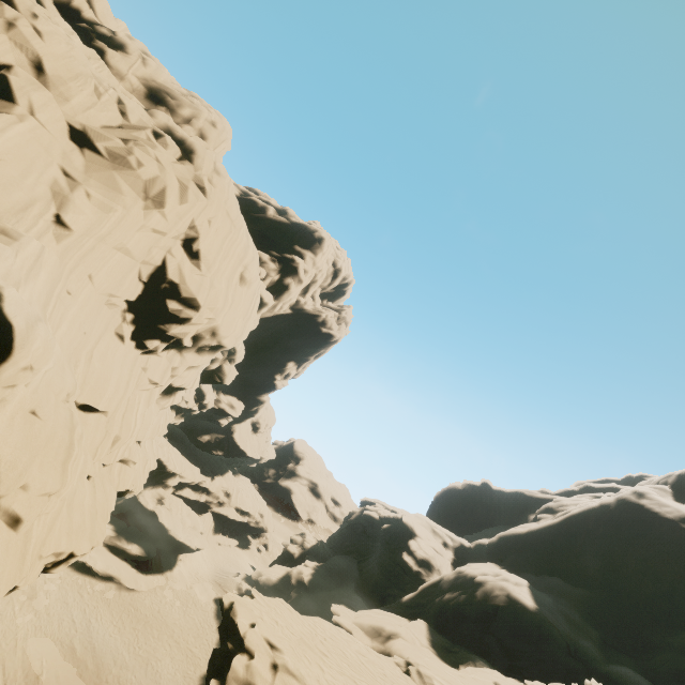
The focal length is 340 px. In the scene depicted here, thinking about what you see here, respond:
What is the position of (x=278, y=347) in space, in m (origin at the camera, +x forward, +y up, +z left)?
(51.31, -0.72, 9.54)

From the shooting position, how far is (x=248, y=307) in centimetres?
2536

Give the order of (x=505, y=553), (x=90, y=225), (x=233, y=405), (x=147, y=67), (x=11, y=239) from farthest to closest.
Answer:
(x=233, y=405) → (x=505, y=553) → (x=147, y=67) → (x=90, y=225) → (x=11, y=239)

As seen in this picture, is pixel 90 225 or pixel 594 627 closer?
pixel 90 225

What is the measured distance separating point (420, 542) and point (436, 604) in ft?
29.5

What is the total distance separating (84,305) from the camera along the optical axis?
44.8 feet

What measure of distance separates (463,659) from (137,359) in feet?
103

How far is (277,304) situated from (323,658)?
35.1 metres

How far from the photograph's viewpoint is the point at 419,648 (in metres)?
26.0

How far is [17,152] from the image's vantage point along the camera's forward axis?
1155 centimetres

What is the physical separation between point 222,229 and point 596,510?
49.3m

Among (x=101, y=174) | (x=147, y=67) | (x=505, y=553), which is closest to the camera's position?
(x=101, y=174)

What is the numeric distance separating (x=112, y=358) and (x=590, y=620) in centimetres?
4415

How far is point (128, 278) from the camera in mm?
16219

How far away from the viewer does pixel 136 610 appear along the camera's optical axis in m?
31.1

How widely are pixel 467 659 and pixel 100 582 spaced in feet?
106

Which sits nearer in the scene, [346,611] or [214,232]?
[214,232]

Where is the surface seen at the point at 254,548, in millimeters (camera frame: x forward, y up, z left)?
(61781, -37165, 15928)

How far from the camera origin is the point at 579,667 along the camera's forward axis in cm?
2631

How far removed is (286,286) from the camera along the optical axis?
137 feet

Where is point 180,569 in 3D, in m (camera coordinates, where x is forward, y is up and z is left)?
(39.03, -25.92, 18.48)

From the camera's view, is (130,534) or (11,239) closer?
(11,239)

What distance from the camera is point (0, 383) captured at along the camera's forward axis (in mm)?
7055
